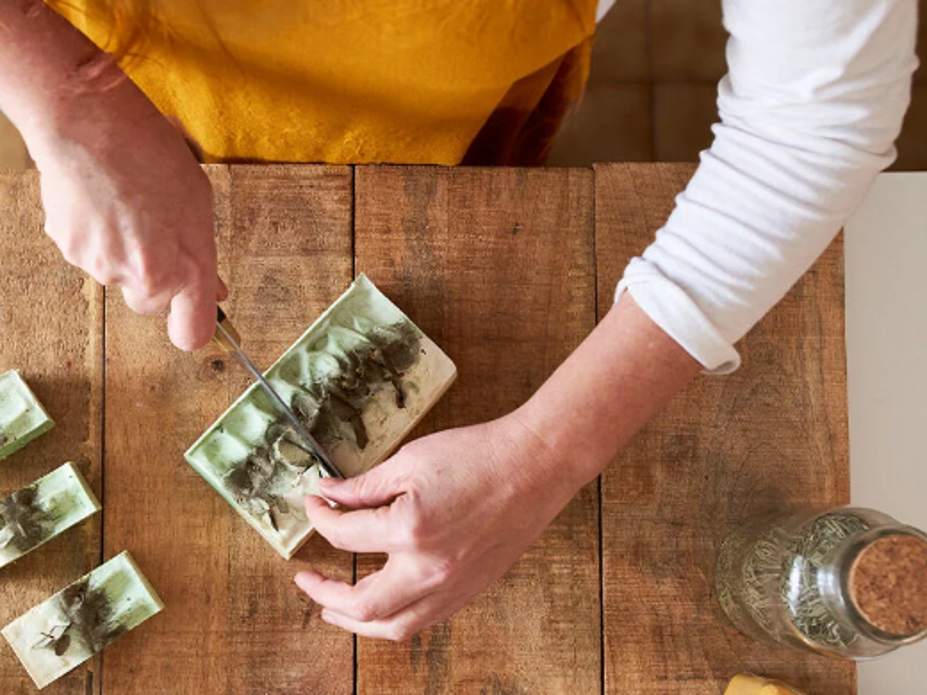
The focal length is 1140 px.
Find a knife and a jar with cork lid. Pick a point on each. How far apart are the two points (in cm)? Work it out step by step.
Knife: at (282, 407), depth ≈ 66.3 cm
Jar with cork lid: at (835, 581), depth ≈ 59.2 cm
Gap across the image ≈ 30.5 cm
Depth gap = 66.3 − 59.2 = 7.1 cm
Straight-line distance = √(gap across the image² + depth gap²) = √(30.5² + 7.1²) = 31.3 cm
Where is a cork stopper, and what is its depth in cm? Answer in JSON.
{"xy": [901, 585], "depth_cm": 57.7}
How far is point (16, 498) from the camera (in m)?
0.67
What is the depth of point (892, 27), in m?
0.49
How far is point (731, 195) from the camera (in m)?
0.54
